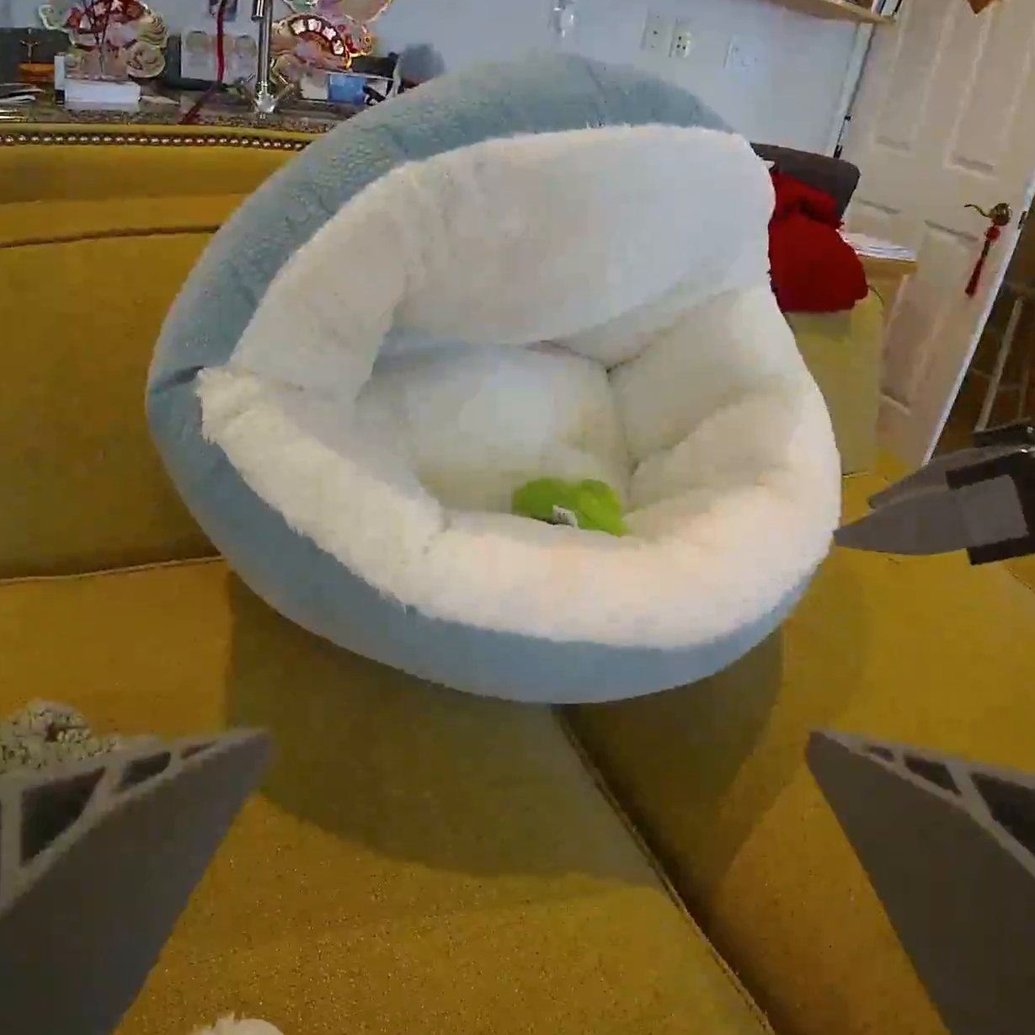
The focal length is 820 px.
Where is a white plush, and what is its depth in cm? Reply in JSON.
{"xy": [527, 305], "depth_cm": 47.8}
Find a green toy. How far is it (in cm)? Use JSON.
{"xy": [587, 502], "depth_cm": 51.7}
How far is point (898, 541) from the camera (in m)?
0.328
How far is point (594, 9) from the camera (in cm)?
211.9
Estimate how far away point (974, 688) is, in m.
0.608
